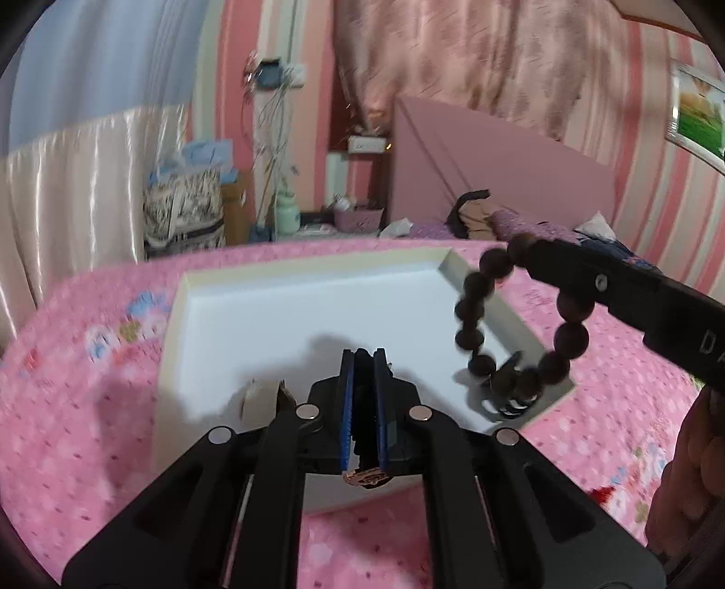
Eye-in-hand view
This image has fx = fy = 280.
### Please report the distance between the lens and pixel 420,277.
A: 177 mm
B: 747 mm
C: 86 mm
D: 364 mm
D

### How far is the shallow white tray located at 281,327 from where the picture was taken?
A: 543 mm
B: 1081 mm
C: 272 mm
C

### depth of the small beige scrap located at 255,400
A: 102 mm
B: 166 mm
B

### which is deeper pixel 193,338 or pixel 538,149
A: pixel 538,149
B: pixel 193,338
A

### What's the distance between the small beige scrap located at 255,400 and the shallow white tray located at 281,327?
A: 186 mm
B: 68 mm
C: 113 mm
C

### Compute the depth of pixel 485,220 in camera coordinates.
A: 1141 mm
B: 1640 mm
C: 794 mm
A

